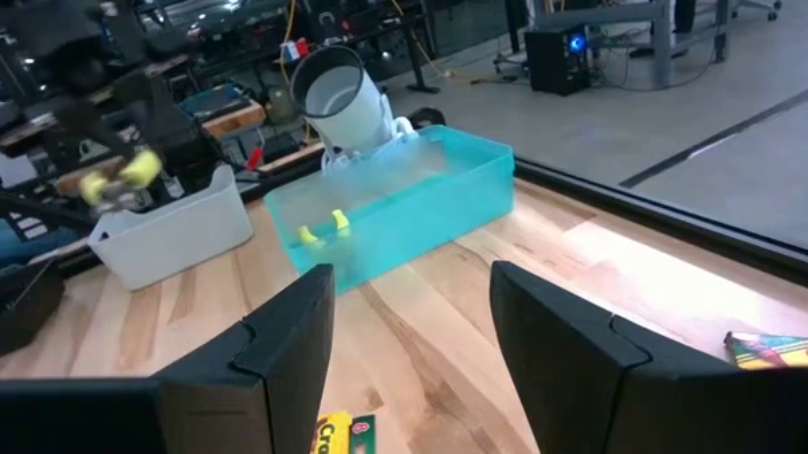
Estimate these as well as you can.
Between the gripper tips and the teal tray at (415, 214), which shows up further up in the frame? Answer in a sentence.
In the frame, the teal tray at (415, 214) appears further up.
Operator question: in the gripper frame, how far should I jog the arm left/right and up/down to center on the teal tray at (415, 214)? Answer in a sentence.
It's 2.4 centimeters to the right and 9.4 centimeters down.
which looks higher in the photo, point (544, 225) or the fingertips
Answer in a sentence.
Point (544, 225) is higher in the photo.
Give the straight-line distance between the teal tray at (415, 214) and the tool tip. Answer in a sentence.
I estimate 31.5 centimeters.
